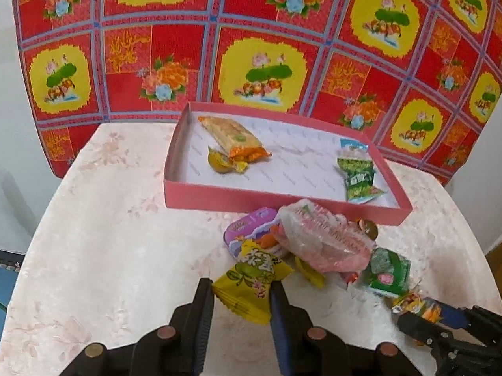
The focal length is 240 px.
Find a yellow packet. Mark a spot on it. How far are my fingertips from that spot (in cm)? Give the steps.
Where the fingertips would meet: at (237, 286), depth ≈ 13.1 cm
Yellow packet: at (242, 289), depth ≈ 11.1 cm
Forward = object depth − fingertip depth = 11.1 − 13.1 = -2.0 cm
Right of the fingertips ≈ 0.2 cm
Down from the fingertips ≈ -0.4 cm
Total distance = √(forward² + right² + down²) = √((-2.0)² + 0.2² + (-0.4)²) = 2.0 cm
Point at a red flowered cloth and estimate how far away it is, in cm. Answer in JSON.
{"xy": [398, 48], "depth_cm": 21.9}
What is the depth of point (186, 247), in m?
0.195
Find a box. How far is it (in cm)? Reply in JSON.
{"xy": [301, 168], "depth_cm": 29.0}
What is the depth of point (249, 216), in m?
0.205
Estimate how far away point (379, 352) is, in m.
0.063
